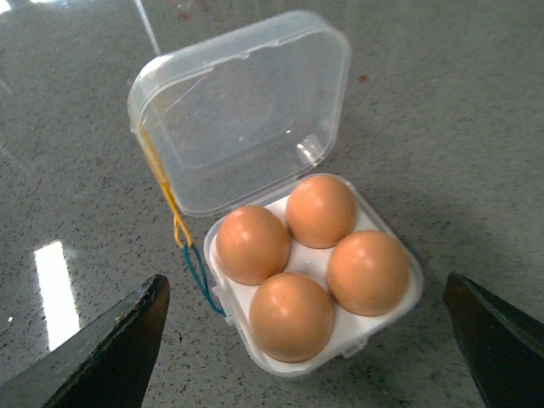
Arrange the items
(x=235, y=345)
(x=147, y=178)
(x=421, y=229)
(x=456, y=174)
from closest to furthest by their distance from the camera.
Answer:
(x=235, y=345), (x=421, y=229), (x=456, y=174), (x=147, y=178)

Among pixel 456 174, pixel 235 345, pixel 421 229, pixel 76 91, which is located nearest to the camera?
pixel 235 345

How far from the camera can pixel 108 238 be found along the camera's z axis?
0.827 feet

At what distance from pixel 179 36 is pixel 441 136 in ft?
1.095

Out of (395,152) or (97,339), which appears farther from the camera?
(395,152)

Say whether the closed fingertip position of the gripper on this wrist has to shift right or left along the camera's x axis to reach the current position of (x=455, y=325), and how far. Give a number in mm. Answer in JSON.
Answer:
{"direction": "right", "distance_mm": 45}

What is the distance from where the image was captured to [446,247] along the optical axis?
0.225 m

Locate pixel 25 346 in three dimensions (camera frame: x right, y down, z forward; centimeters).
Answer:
(-15.5, 8.7, 21.0)

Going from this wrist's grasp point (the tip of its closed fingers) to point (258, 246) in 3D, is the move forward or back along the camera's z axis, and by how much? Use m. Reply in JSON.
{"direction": "forward", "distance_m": 0.076}

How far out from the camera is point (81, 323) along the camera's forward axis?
0.216m

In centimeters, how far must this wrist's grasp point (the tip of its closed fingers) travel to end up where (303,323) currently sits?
6.0

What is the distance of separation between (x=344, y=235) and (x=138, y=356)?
133mm

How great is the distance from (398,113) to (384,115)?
13 mm

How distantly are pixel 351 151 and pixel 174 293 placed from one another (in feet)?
0.584

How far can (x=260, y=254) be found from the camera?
0.177 metres

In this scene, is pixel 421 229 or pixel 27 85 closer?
pixel 421 229

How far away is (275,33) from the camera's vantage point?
134 mm

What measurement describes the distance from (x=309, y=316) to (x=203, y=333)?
83mm

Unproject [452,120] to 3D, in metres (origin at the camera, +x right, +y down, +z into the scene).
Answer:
(0.158, -0.078, 0.296)

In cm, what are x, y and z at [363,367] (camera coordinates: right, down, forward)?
(5.1, 8.9, 18.8)

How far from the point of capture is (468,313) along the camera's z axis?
0.090 meters

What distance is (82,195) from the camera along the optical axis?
27.9 centimetres

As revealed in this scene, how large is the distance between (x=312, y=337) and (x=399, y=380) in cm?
6.8

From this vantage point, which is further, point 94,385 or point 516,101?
point 516,101

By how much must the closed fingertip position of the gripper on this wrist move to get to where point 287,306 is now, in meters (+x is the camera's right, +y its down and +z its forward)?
(-0.001, 0.022, 0.053)

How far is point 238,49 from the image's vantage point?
0.431 feet

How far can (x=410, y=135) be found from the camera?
289mm
